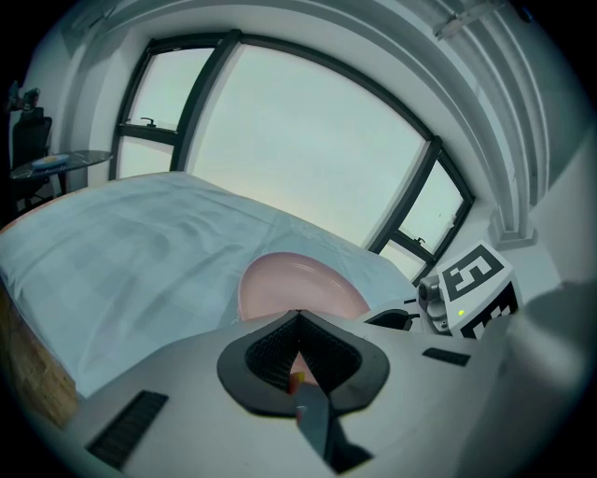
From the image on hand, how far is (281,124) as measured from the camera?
0.77m

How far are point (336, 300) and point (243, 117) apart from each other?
114.0 cm

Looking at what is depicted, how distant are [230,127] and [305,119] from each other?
0.51m

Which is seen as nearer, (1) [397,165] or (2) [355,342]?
(2) [355,342]

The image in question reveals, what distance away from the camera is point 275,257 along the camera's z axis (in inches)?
11.31

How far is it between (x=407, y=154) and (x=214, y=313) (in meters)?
1.40

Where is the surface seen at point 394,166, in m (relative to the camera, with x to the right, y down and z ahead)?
(0.732, -0.555, 0.879)

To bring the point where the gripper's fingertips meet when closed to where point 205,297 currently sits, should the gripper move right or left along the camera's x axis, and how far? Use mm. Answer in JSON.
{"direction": "left", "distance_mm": 138}

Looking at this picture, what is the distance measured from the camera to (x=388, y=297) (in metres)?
0.40

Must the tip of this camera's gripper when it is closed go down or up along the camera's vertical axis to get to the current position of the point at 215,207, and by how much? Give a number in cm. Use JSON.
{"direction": "up", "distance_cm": 15.5}

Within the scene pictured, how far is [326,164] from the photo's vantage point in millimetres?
889

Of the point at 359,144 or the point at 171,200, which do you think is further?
the point at 359,144

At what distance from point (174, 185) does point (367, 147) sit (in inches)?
44.40

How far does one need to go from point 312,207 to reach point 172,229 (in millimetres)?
896

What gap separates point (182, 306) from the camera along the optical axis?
0.458ft

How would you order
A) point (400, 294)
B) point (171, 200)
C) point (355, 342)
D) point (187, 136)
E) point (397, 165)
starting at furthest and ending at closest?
point (397, 165)
point (187, 136)
point (400, 294)
point (171, 200)
point (355, 342)

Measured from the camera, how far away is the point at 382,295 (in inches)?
15.54

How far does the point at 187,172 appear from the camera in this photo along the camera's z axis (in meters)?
0.86

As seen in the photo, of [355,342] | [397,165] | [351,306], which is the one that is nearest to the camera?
[355,342]

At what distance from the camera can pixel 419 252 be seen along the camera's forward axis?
118.6 cm

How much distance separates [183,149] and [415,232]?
6.737 ft

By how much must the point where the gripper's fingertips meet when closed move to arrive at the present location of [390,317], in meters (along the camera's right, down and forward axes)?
(0.109, 0.046, 0.036)

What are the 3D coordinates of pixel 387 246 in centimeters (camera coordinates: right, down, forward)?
(80.2, 5.9, 113.4)

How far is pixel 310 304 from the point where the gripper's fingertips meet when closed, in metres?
0.16

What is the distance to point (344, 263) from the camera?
1.563 ft

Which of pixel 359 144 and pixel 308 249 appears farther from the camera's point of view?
pixel 359 144

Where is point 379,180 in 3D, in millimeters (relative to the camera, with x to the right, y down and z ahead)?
(612, -444, 931)
